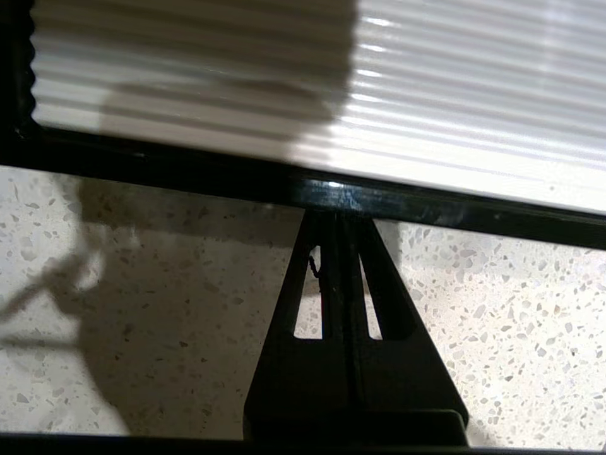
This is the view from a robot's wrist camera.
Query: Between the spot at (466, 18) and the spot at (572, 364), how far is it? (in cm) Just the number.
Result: 18.4
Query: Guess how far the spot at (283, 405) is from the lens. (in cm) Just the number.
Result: 7.0
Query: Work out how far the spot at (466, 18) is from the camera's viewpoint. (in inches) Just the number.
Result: 3.4
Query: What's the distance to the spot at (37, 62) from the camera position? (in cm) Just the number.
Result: 8.3
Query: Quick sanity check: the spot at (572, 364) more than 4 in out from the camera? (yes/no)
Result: yes
